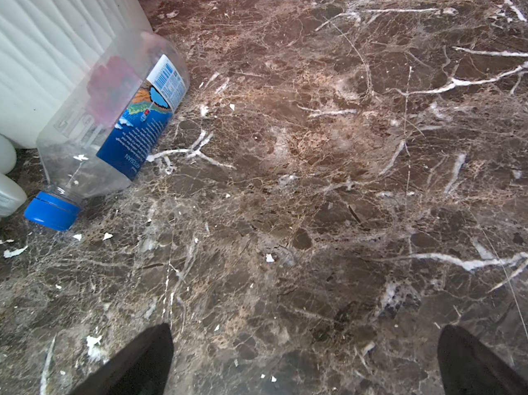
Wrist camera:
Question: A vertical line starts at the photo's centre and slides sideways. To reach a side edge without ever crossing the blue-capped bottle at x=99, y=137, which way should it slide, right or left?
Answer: Right

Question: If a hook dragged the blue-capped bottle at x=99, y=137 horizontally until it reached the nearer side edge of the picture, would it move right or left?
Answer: Left

